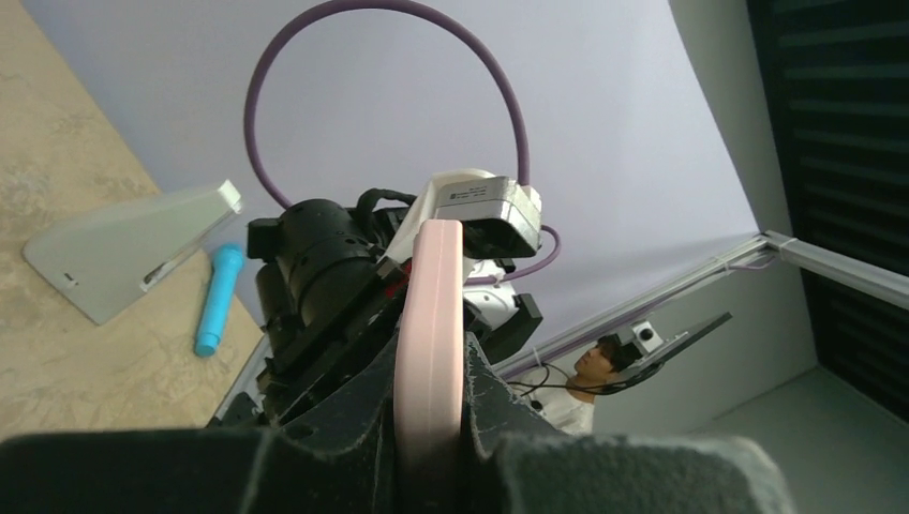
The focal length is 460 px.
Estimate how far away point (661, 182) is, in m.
0.86
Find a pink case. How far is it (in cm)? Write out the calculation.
Position in the image: (430, 336)
Edge pixels: (396, 362), (463, 366)
Apparent size = √((463 − 396)² + (366 − 362)²) = 67 px
Actual size ≈ 1.2 cm
Depth = focal length × actual size ÷ apparent size = 460 × 1.2 ÷ 67 = 8.2 cm
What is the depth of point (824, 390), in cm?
282.4
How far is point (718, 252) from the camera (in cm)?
90.5
